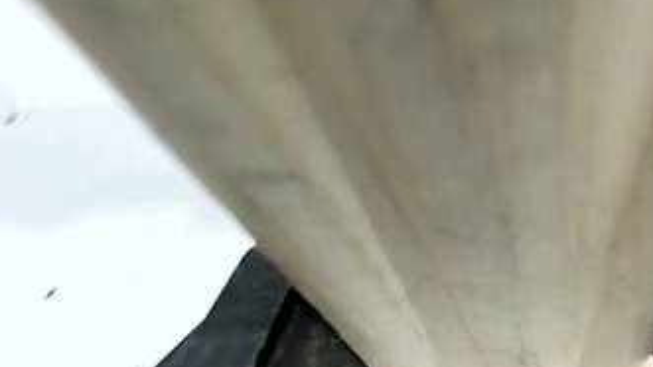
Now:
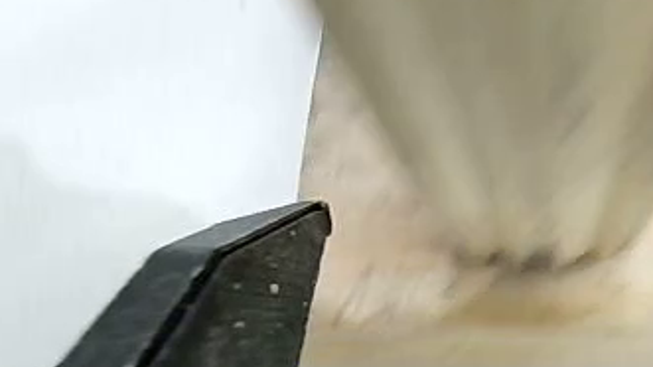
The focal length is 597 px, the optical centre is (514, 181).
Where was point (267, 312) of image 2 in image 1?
on the gripper
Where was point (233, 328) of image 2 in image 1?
on the gripper
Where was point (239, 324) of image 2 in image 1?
on the gripper
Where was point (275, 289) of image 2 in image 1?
on the gripper
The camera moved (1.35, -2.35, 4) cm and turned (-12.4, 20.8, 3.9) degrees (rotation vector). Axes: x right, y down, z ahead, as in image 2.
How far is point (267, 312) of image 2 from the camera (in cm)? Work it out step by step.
Same point in image 1: it moves with the camera, so can't triangulate
Depth by eye ≈ 8.0 cm
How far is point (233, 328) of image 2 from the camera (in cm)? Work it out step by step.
Same point in image 1: it moves with the camera, so can't triangulate
Depth by eye ≈ 7.1 cm
